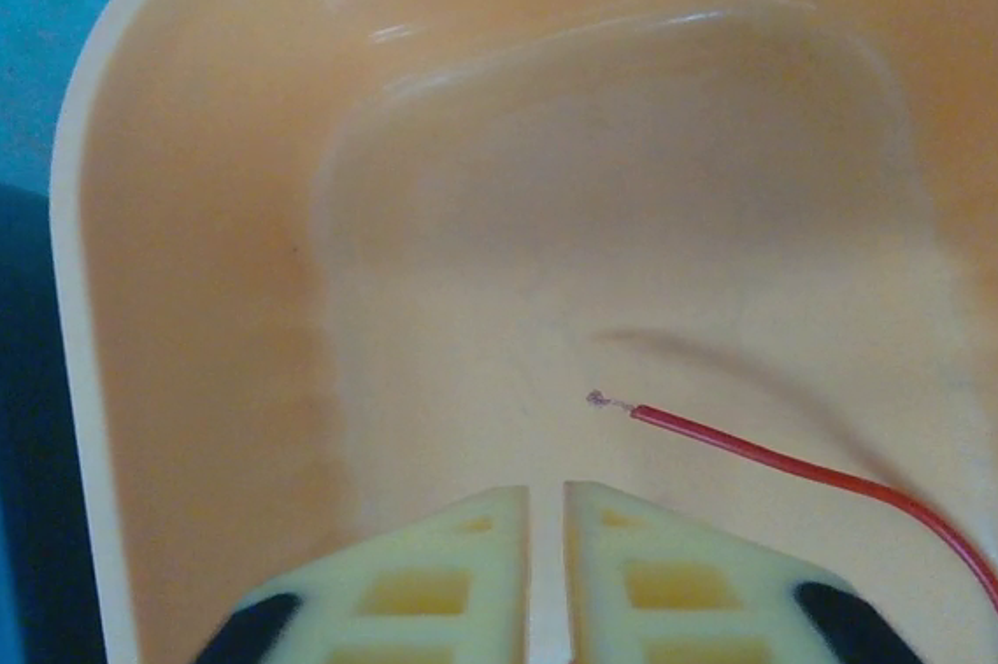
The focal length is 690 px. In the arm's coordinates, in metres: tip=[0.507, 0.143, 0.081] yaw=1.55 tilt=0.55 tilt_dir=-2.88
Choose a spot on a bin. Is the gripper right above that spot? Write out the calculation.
Bin: pixel (199, 268)
Spot straight below the gripper: (590, 439)
Gap right in the picture: about -0.067 m
Gap up in the picture: about 0.038 m
Picture right, in the arm's axes = (cos(yaw), sin(yaw)) = (cos(1.55), sin(1.55)) = (0.021, 1.000)
Picture up, in the arm's axes = (-sin(yaw), cos(yaw)) = (-1.000, 0.021)
Move = gap right * picture right + gap up * picture up = -0.067 * (0.021, 1.000) + 0.038 * (-1.000, 0.021) = (-0.039, -0.066) m
New position = tip + move = (0.507, 0.143) + (-0.039, -0.066) = (0.468, 0.077) m
Length of the move = sqrt((-0.039)^2 + (-0.066)^2) = 0.077 m
Lined up (within 0.02 m)? 0.077 >= 0.02, so no
